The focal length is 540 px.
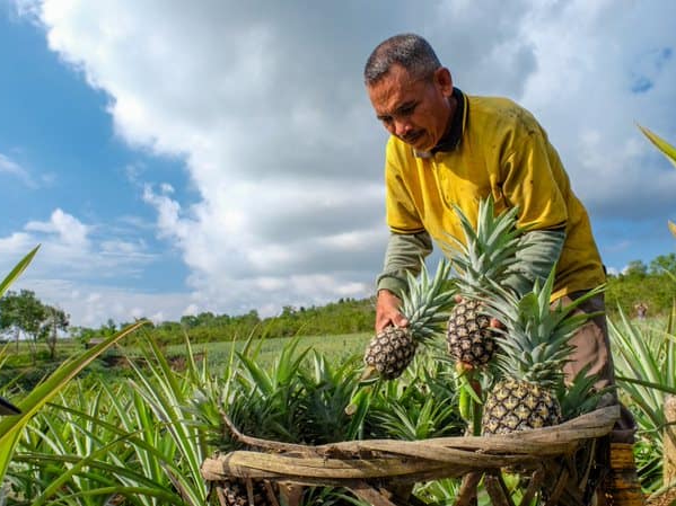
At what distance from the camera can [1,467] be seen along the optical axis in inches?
52.9

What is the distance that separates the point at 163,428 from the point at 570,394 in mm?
1672

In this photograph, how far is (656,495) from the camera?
1.63m

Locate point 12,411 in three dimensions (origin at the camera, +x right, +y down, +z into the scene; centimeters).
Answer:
(-36, 17, 60)

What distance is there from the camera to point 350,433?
1.52m

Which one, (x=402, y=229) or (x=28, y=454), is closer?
(x=28, y=454)

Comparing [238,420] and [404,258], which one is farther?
[404,258]

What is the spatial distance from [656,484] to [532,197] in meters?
1.39

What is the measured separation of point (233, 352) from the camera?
1.84m

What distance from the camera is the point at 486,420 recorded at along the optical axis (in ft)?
3.76

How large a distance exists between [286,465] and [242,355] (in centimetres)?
52

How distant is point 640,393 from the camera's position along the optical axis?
8.37ft

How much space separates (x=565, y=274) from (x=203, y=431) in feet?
4.34

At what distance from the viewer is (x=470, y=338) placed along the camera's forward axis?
126cm

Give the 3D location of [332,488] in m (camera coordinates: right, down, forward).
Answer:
(-0.02, 0.73, 1.66)

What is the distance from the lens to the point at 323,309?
2844 centimetres

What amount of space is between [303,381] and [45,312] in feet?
107

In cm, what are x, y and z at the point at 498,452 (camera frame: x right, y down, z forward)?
(29, 36, 95)

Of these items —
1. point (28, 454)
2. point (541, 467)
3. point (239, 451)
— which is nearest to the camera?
point (541, 467)

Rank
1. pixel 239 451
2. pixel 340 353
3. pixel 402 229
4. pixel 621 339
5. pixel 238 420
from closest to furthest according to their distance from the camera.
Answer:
pixel 239 451 < pixel 238 420 < pixel 402 229 < pixel 621 339 < pixel 340 353

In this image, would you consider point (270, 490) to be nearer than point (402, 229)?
Yes

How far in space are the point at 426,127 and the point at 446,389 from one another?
34.5 inches

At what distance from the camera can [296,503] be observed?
1.29 m
